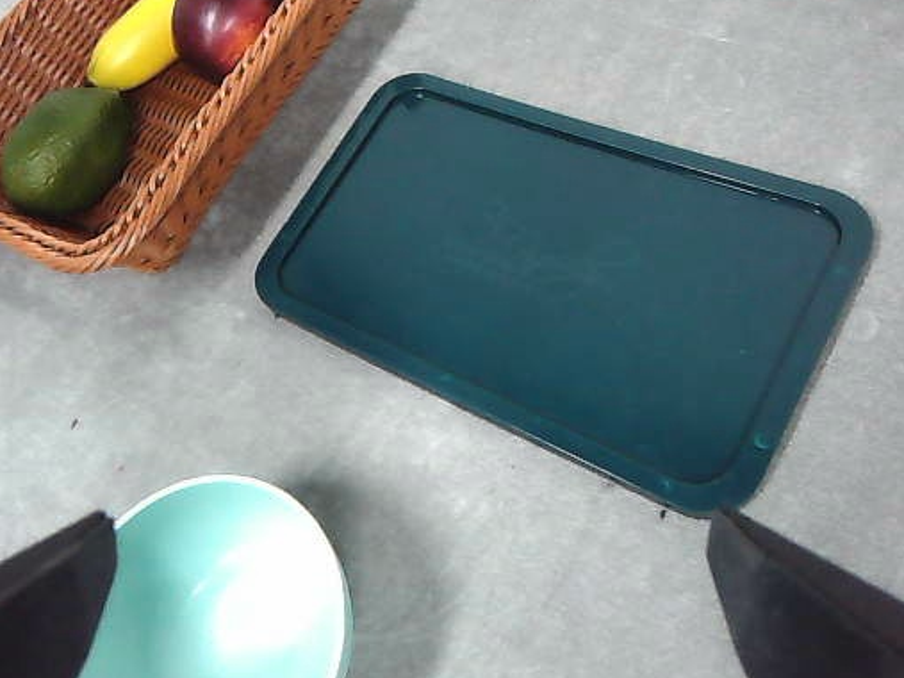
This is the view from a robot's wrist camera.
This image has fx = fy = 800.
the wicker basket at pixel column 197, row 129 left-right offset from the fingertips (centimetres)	left: 11
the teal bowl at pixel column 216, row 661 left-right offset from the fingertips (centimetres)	left: 9
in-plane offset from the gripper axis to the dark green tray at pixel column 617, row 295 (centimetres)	right: 10 / down: 4
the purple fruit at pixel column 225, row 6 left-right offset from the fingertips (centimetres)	left: 10
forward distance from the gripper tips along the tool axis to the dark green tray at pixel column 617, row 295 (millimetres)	256
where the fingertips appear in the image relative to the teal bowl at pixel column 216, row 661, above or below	above
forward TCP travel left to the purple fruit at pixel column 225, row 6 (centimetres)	37
